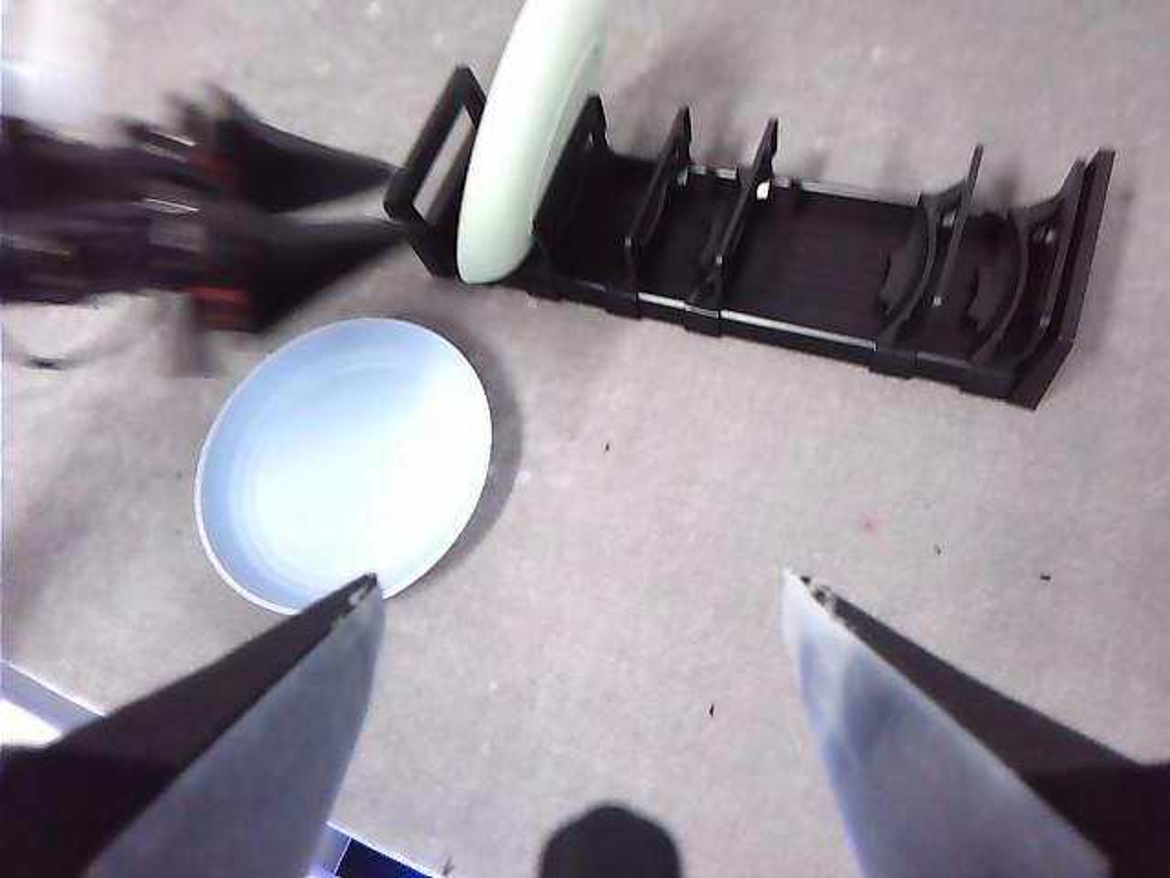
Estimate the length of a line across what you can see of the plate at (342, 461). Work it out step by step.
Real size ≈ 19.4 cm
Edge pixels: (197, 486), (491, 437)
Size in the image = sqrt((491 - 197)^2 + (486 - 437)^2) = 298 px
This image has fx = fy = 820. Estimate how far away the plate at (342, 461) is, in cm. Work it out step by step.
Depth = focal length * real size / size in the image = 820 * 19.4 / 298 = 53.4 cm
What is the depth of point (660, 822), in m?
0.424
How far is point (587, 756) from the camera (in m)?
0.444
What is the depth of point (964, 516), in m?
0.448
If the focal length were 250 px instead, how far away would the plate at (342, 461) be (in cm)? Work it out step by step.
Depth = focal length * real size / size in the image = 250 * 19.4 / 298 = 16.3 cm
